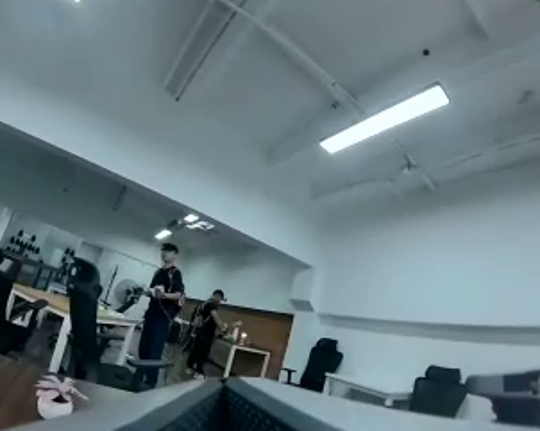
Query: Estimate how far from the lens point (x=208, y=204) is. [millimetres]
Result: 3058
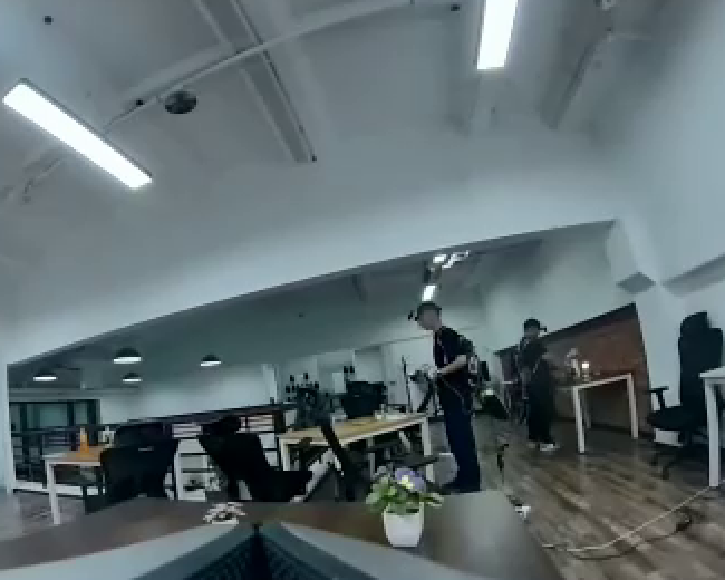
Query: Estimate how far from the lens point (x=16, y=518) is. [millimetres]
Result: 1781
